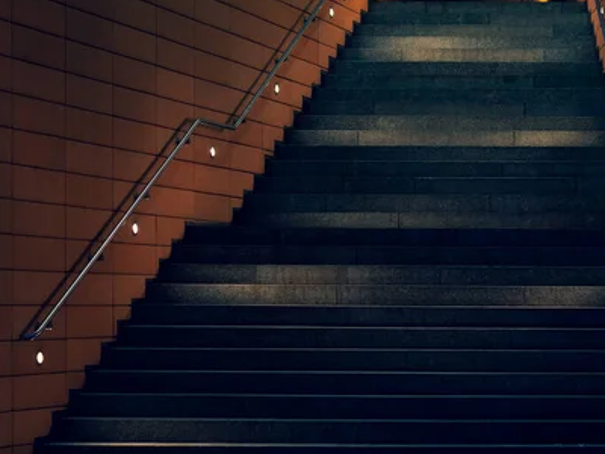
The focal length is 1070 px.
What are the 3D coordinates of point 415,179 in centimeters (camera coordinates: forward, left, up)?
(782, -82, 35)

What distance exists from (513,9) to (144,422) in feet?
19.6

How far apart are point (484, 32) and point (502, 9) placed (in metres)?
0.54

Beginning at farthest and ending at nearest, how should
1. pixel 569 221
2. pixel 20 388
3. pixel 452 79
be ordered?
pixel 452 79
pixel 569 221
pixel 20 388

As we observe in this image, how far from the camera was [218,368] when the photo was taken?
6.54 metres

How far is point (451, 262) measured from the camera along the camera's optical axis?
281 inches

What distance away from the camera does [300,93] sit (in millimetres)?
9049

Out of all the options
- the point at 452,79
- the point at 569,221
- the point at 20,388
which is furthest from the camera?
the point at 452,79

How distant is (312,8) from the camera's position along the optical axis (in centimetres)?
932

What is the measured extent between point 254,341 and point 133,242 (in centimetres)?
111

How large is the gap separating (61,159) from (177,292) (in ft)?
4.09

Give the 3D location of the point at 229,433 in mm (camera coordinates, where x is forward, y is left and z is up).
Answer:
(6027, 412, -1158)

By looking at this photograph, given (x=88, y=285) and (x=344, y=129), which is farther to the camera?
(x=344, y=129)

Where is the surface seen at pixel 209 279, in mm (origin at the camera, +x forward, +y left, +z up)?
(7252, 630, -353)

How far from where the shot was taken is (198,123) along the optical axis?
7546 mm

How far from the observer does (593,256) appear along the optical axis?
7.10 m

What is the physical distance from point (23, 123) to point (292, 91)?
125 inches

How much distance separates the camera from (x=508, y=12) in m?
10.2

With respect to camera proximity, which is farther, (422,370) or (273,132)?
(273,132)

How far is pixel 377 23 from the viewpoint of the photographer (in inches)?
407

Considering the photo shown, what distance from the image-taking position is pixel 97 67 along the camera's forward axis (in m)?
6.81

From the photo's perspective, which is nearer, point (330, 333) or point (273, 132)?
point (330, 333)

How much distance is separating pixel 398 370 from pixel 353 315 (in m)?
0.53
